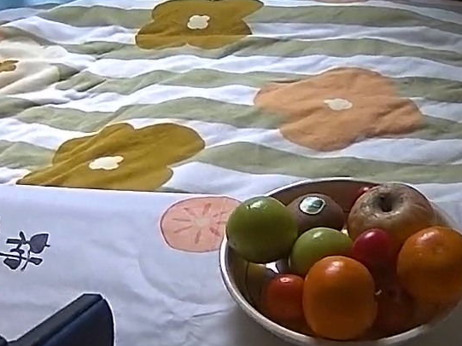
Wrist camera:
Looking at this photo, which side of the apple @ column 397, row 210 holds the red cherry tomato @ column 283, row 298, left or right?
left
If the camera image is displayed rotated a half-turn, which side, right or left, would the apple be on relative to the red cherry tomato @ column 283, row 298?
left
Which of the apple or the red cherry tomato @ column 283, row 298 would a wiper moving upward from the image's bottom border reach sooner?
the red cherry tomato
